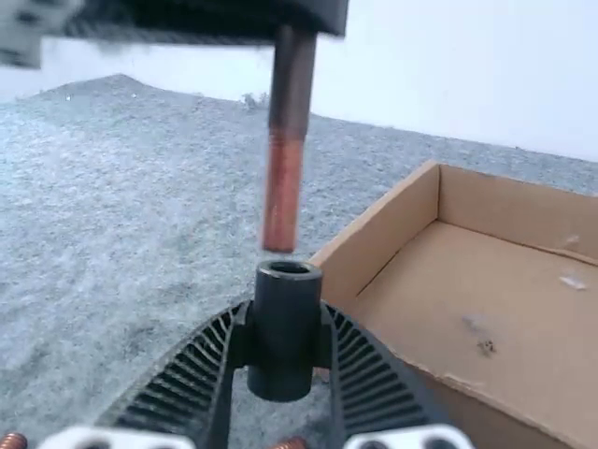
Question: What's the 3D distance the surface at (561, 147) to the surface at (40, 140)?
Answer: 50.3 cm.

Question: The surface at (442, 376) is how far from the camera?
Answer: 12.2 cm.

Question: Please compute the straight-line distance between the surface at (442, 376) and the surface at (61, 396).
Answer: 14.9 cm.

Question: I'd like to know which is nearer the camera: the surface at (86, 399) or the surface at (40, 140).
Answer: The surface at (86, 399).

Question: Depth estimate for the surface at (209, 205), please.
Answer: 30.8 cm.

Question: For this image, determine the depth of the surface at (61, 396).
Answer: 17.1 cm.

